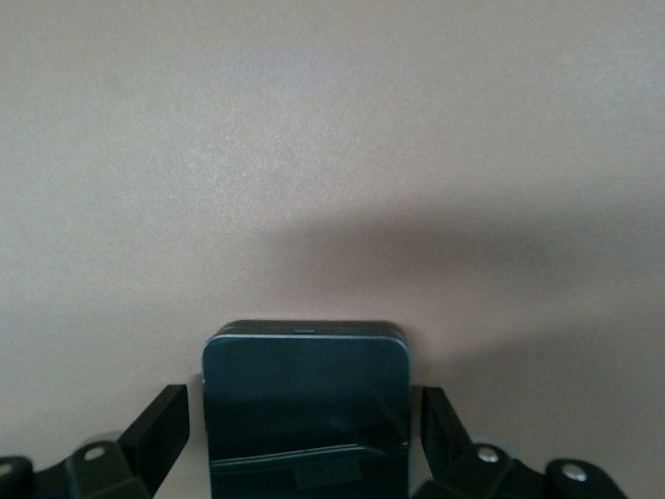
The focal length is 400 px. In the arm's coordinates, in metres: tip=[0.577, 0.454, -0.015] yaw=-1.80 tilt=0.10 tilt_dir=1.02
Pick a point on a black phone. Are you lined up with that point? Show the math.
Black phone: at (304, 400)
Where the gripper would land: (308, 397)
Error right in the image: about 0.004 m
Error up in the image: about 0.011 m
Image right, in the arm's axes = (cos(yaw), sin(yaw)) = (cos(-1.80), sin(-1.80)) = (-0.227, -0.974)
Image up, in the arm's axes = (-sin(yaw), cos(yaw)) = (0.974, -0.227)
Move = error right * image right + error up * image up = 0.004 * (-0.227, -0.974) + 0.011 * (0.974, -0.227) = (0.010, -0.006) m
Goal = tip + move = (0.577, 0.454) + (0.010, -0.006) = (0.587, 0.448) m
Length of the move = sqrt(0.010^2 + (-0.006)^2) = 0.012 m
Lined up (within 0.02 m)? 0.012 < 0.02, so yes
